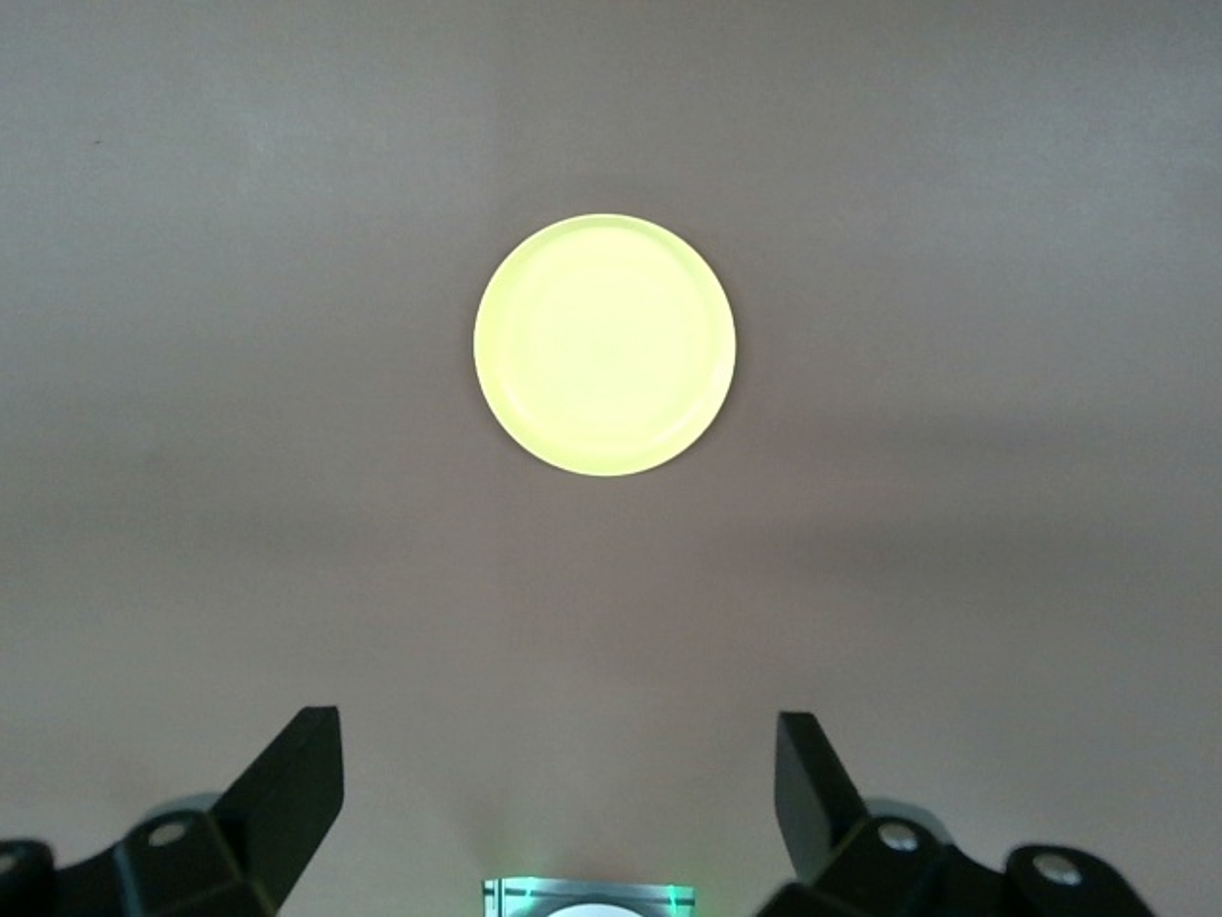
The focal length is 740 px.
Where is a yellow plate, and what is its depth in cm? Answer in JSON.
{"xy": [604, 325], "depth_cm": 53.2}
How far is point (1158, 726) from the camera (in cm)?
61.1
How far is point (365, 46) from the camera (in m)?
0.487
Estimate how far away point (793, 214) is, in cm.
50.9
